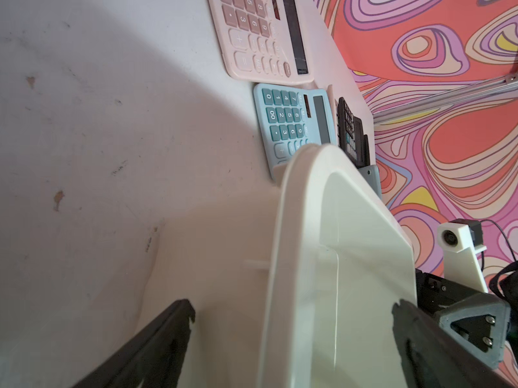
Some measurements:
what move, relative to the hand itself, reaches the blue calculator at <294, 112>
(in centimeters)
Shift 1 cm to the right, 4 cm up and 26 cm forward.
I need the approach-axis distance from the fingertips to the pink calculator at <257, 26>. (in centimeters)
The pink calculator at <257, 26>: 25 cm.
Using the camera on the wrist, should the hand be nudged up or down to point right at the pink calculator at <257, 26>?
Up, as the camera sees it.
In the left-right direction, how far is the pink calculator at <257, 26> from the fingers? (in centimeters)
Estimate: 4 cm to the left.
